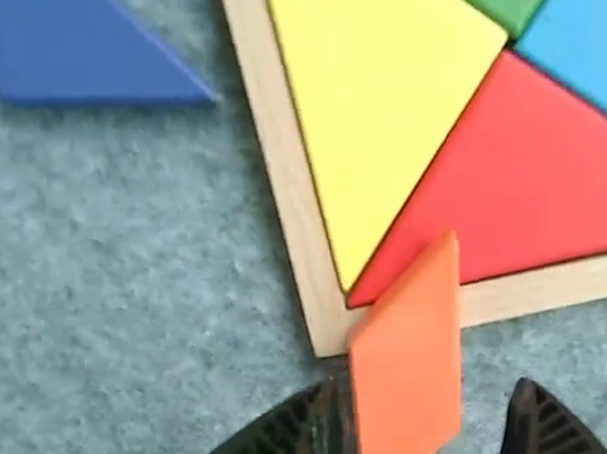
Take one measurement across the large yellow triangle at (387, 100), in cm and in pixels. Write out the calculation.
Real size ≈ 4.1 cm
Opposite edges: (300, 123), (483, 77)
Size in the image = √((483 − 300)² + (123 − 77)²) = 189 px
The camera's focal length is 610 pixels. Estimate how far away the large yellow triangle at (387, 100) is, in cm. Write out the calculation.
Distance from the camera = focal length × real size / size in the image = 610 × 4.1 / 189 = 13.2 cm
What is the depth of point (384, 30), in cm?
13.1
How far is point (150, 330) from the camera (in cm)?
14.9
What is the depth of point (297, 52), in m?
0.131
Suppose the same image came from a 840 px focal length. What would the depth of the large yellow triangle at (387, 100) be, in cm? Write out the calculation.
Distance from the camera = focal length × real size / size in the image = 840 × 4.1 / 189 = 18.2 cm
